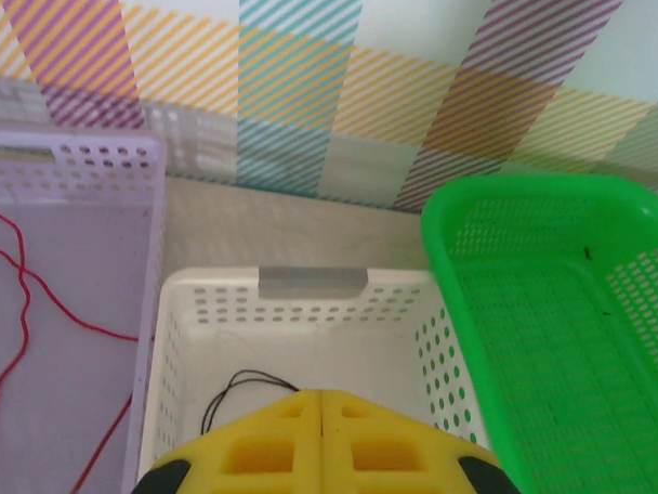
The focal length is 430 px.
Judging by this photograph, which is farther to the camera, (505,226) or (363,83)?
(505,226)

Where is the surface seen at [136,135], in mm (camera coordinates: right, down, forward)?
(-158, -91, 345)

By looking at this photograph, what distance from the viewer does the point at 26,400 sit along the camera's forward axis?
0.972 ft

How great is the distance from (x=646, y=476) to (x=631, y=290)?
0.546 ft

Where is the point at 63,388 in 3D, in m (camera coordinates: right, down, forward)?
(-0.196, 0.104, 0.305)

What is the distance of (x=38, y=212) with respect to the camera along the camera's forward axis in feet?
1.235

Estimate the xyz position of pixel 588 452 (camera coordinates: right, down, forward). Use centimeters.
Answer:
(21.6, 17.1, 35.3)

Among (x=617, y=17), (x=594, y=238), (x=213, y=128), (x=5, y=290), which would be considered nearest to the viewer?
(x=617, y=17)

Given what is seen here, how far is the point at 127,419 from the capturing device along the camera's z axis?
30.1cm

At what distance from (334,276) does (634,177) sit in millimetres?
342

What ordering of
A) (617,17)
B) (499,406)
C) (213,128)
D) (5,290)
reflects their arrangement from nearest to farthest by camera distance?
(499,406) < (617,17) < (5,290) < (213,128)

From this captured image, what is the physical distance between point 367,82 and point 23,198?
0.322m

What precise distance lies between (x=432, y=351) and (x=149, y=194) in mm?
283

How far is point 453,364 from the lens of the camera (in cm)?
30.3

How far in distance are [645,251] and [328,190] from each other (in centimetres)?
31.6

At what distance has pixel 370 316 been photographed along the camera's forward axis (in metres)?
0.359

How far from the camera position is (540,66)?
33.9 cm

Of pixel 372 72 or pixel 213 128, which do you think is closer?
pixel 372 72

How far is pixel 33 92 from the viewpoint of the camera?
14.63 inches

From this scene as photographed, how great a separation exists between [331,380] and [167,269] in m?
0.174

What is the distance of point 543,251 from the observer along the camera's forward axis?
45.2cm

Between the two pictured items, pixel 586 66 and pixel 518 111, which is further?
pixel 518 111

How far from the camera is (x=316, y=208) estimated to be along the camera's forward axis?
45.0 centimetres
